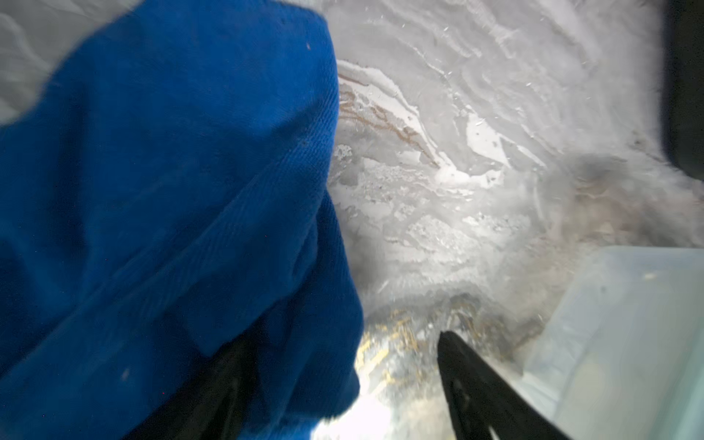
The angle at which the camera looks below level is 75°.
